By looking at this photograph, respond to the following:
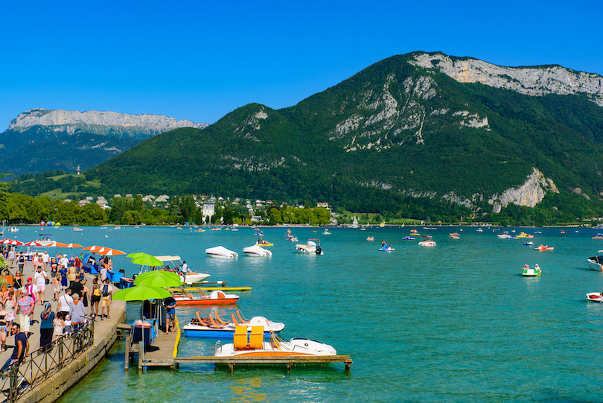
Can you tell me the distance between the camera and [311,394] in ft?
64.8

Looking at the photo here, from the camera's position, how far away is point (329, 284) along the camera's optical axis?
5356 cm

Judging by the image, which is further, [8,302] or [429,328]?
[429,328]

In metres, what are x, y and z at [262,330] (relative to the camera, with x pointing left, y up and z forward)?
(1.85, -6.09, 23.08)

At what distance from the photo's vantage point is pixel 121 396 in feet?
62.5

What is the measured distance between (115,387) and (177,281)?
21.4 feet

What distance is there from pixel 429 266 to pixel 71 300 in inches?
2433

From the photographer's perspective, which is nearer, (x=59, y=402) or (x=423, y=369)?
(x=59, y=402)

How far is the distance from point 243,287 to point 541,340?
26.4m

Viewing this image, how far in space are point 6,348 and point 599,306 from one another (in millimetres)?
43063

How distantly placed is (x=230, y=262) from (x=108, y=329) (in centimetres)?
5339

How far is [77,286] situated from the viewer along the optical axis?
27484mm

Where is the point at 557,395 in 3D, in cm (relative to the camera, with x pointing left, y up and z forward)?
(-1055, -802, 2012)

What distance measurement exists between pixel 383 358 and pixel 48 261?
1600 inches

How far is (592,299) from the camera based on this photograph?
4344 cm

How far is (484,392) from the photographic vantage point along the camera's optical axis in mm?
20359

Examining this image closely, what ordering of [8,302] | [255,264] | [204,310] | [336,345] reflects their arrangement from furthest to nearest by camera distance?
1. [255,264]
2. [204,310]
3. [336,345]
4. [8,302]

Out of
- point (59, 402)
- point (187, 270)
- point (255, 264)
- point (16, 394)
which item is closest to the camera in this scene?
point (16, 394)

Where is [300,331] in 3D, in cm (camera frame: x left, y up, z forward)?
(7, -799, 3008)

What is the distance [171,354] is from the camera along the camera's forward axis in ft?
73.9

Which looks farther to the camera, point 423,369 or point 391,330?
point 391,330

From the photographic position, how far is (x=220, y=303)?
38.2 metres

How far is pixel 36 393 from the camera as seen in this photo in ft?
50.4
